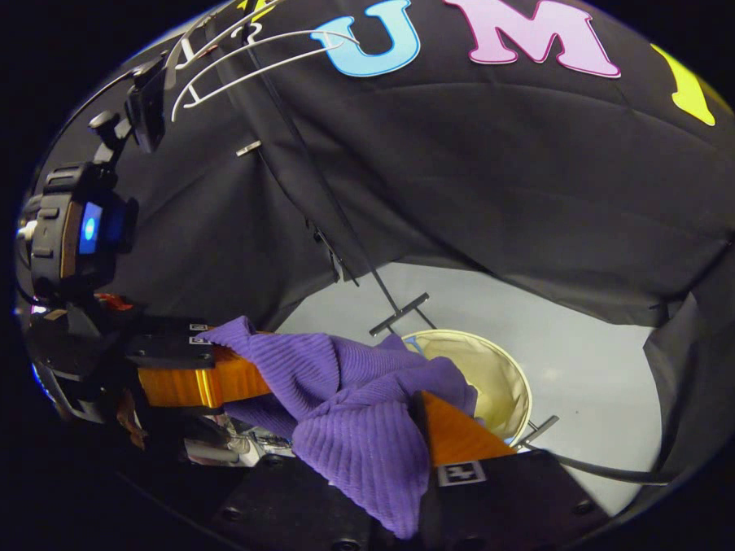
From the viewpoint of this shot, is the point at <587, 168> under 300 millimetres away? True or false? False
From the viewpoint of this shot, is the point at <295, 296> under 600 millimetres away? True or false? False
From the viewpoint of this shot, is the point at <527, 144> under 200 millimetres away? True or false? False
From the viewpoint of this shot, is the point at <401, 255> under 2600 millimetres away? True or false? True
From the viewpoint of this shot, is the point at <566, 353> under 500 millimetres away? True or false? False
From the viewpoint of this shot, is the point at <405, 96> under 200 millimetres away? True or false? False
